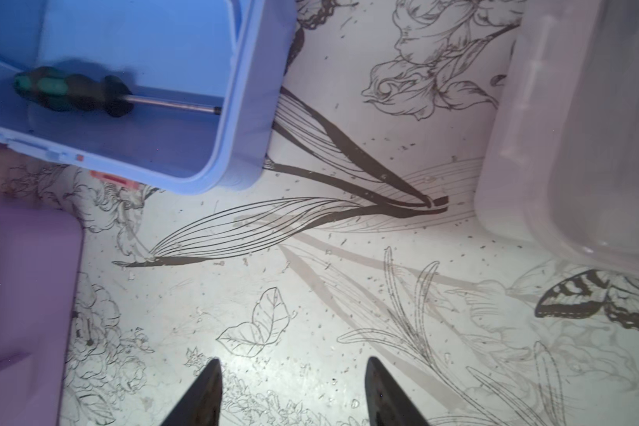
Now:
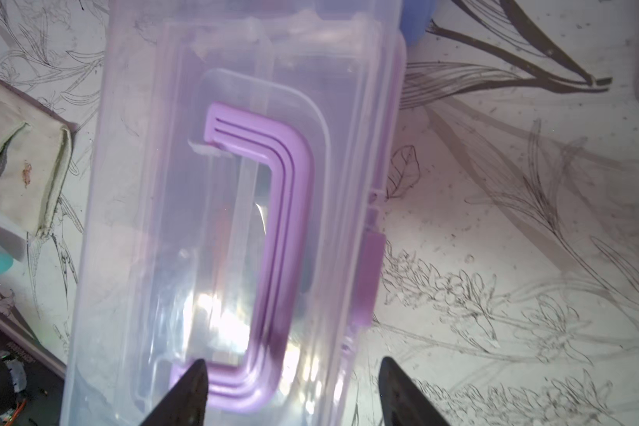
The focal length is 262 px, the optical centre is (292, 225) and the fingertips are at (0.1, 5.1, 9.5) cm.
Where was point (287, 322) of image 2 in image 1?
out of view
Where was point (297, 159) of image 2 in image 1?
out of view
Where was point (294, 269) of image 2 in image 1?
out of view
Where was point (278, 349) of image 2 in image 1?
out of view
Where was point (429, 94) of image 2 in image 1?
[280, 232]
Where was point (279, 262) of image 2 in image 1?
out of view
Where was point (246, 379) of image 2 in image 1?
out of view
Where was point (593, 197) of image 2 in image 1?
[459, 323]
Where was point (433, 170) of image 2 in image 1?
[301, 311]
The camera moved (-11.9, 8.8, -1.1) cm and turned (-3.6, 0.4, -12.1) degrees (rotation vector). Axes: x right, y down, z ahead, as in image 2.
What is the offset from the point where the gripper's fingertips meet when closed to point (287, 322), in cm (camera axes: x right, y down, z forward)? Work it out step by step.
Same point in image 1: out of view, so can't triangulate
Estimated depth ≈ 11.5 cm
Right of the camera ≈ -0.3 cm
Down from the camera ≈ 4.0 cm
Offset = (right, down, depth) - fingertips = (-0.3, 4.0, 11.5) - (0.1, 5.1, 9.5) = (-0.4, -1.1, 2.0) cm
Is that point where the fingertips would close? no
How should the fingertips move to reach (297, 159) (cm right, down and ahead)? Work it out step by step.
Same point in image 1: out of view, so can't triangulate
Estimated depth ≈ 11.2 cm
Right of the camera ≈ 0.2 cm
Down from the camera ≈ -2.6 cm
Offset = (right, down, depth) - fingertips = (0.2, -2.6, 11.2) - (0.1, 5.1, 9.5) = (0.1, -7.7, 1.7) cm
Is that point where the fingertips would close? no
